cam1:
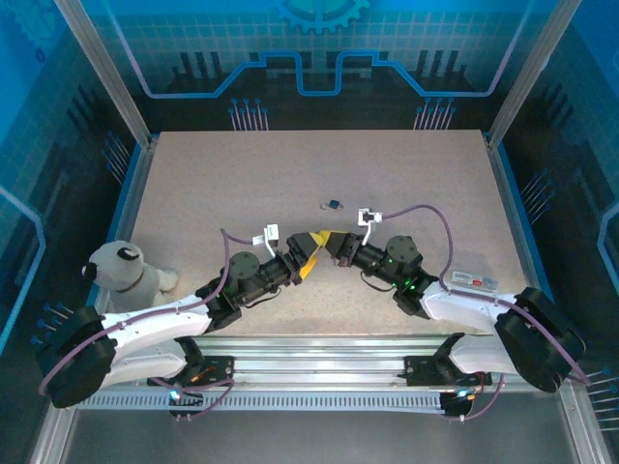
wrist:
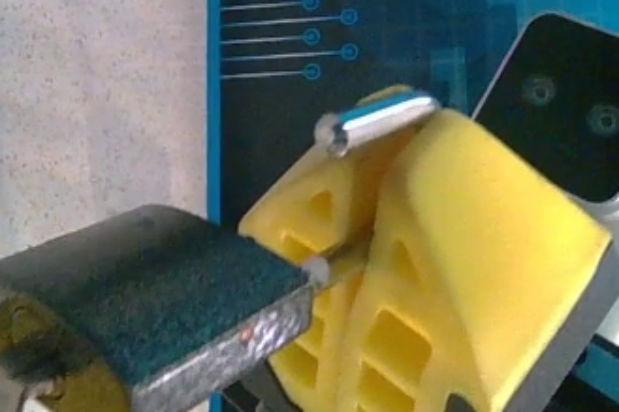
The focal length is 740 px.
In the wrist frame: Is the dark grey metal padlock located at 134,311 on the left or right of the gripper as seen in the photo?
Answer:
left
